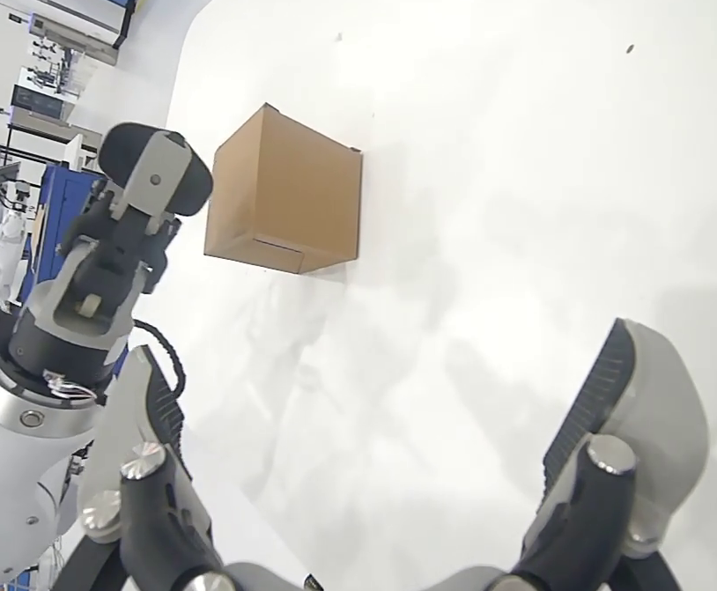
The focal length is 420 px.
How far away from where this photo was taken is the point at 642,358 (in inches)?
3.06

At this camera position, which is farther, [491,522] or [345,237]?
[345,237]

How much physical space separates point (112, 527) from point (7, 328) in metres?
0.221

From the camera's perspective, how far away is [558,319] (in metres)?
0.193

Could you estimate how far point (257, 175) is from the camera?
0.263 m

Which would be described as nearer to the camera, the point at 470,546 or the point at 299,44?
the point at 470,546

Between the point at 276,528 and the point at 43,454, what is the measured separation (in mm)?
181

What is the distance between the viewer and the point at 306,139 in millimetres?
289

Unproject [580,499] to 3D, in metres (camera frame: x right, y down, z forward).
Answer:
(0.035, 0.032, 0.064)

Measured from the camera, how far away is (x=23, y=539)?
0.232 meters

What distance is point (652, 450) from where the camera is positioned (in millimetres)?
71

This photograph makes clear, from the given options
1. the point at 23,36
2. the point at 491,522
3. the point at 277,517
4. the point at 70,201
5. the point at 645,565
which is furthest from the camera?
the point at 23,36

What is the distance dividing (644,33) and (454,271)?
0.134 meters

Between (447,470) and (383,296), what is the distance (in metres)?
0.114

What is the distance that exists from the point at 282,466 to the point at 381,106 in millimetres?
285

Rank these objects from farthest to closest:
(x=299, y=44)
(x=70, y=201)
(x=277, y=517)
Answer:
(x=70, y=201) → (x=299, y=44) → (x=277, y=517)

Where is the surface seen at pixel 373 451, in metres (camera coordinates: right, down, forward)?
(0.013, 0.099, 0.261)

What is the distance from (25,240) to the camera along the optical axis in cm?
200.5

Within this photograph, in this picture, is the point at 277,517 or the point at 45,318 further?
the point at 277,517

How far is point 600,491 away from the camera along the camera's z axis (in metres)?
0.064

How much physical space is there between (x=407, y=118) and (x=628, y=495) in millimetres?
273

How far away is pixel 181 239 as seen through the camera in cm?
60.7

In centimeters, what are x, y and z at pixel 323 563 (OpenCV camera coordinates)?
(-2.1, 18.6, 27.9)
